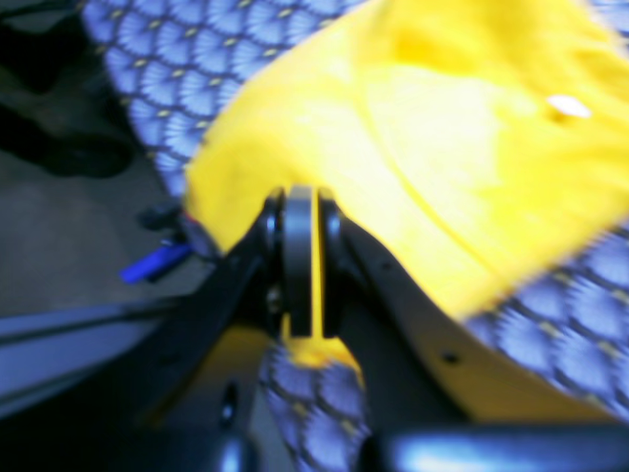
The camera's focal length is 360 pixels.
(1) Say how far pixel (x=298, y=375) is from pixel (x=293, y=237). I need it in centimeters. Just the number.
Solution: 13.1
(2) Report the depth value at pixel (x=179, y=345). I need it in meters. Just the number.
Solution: 0.060
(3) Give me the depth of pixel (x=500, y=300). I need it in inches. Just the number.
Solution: 7.6
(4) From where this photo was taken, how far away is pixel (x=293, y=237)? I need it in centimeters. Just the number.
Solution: 9.5
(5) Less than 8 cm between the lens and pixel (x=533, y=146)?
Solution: no
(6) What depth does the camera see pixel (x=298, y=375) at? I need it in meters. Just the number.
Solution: 0.201
